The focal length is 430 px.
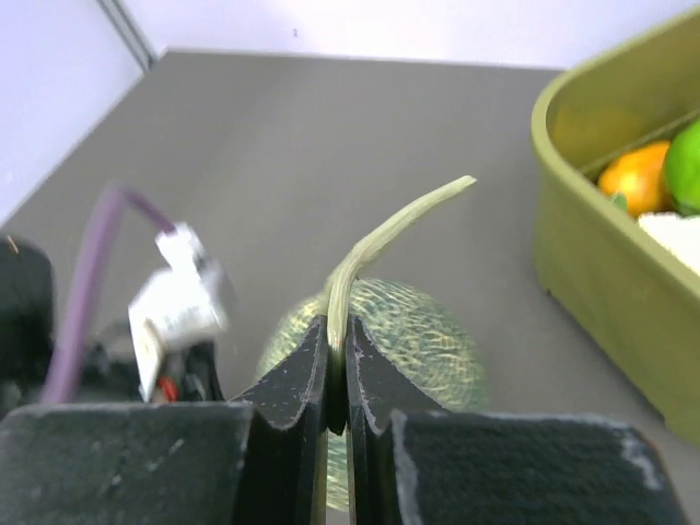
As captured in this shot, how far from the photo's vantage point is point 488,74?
57.1 cm

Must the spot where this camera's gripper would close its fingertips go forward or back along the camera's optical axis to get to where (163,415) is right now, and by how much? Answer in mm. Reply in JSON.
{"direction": "back", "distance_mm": 115}

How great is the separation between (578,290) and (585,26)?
0.37 m

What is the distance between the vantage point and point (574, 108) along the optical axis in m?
0.31

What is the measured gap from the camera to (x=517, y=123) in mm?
512

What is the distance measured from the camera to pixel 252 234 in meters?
0.50

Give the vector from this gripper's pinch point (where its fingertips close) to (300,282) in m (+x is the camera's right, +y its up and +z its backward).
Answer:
(-0.048, 0.003, -0.300)

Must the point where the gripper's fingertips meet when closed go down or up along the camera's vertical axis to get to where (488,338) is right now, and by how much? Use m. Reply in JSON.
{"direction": "down", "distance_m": 0.044}

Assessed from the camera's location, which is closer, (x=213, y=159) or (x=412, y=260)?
(x=412, y=260)

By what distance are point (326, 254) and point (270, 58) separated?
0.42 meters

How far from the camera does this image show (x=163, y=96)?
27.91 inches

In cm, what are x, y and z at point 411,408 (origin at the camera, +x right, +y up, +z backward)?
(1.1, -2.5, -7.5)

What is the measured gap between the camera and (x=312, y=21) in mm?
640

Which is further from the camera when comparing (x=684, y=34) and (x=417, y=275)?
(x=417, y=275)

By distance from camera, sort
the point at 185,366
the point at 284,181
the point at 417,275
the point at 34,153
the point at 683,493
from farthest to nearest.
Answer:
the point at 34,153 → the point at 284,181 → the point at 417,275 → the point at 683,493 → the point at 185,366

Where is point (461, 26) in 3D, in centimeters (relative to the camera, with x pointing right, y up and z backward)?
(14.6, 31.5, -55.9)

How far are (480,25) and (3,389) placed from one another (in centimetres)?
60.9

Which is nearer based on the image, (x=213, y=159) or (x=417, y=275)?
(x=417, y=275)

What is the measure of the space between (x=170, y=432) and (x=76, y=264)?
59.7cm

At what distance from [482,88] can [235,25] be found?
42.3cm

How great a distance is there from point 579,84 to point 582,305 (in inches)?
6.34

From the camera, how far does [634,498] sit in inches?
1.20

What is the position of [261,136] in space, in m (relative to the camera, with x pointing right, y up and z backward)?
(-0.123, 0.181, -0.596)

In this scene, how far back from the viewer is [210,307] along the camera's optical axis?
0.24 metres

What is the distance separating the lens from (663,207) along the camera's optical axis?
341mm

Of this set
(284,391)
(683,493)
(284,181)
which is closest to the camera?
(284,391)

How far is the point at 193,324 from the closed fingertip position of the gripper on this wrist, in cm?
12.3
